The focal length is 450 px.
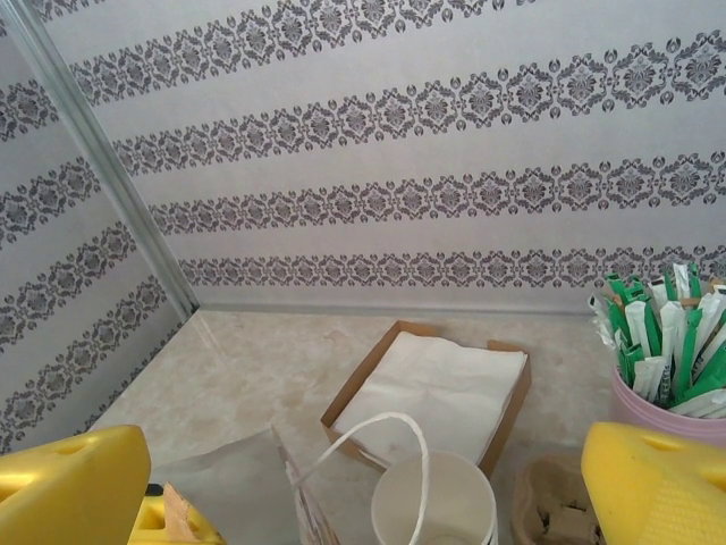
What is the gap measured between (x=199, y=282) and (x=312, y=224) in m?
0.35

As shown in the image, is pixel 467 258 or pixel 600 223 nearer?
pixel 600 223

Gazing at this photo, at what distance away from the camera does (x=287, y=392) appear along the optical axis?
0.71 metres

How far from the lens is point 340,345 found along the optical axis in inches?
30.33

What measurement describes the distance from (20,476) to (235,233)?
828mm

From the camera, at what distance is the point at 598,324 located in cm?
38.4

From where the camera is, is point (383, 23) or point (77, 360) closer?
point (383, 23)

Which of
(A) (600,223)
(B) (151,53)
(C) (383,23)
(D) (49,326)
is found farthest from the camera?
(D) (49,326)

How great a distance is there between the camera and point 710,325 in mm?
354

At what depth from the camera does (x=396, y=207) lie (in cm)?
71.6

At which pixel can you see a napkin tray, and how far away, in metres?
[438,386], 0.587 metres

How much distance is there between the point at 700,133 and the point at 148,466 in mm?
648

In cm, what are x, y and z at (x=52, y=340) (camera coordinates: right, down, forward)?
(-54.0, 10.9, 76.7)

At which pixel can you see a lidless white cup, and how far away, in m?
(438, 500), 0.370 m

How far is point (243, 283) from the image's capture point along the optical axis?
942 mm

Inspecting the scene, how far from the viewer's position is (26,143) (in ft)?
2.39

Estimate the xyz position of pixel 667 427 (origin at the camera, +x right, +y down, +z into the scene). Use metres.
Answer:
(0.255, 0.126, 0.370)

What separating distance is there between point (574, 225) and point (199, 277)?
752 mm

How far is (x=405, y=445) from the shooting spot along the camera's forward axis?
511 millimetres
